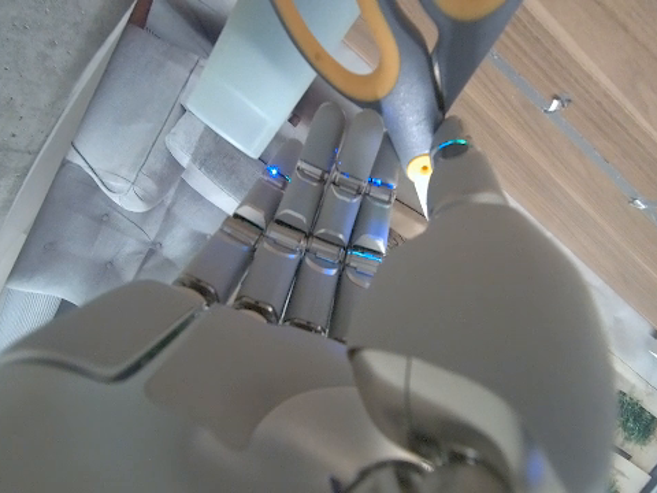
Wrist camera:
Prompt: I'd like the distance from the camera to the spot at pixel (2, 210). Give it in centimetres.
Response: 71.8

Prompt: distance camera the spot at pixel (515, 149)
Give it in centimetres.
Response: 45.8

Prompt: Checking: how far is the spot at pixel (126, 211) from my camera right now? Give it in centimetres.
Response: 64.6

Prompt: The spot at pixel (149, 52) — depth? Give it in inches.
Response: 25.4

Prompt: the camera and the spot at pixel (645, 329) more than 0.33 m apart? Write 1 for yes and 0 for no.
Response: 1

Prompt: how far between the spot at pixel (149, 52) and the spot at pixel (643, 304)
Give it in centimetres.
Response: 113.9

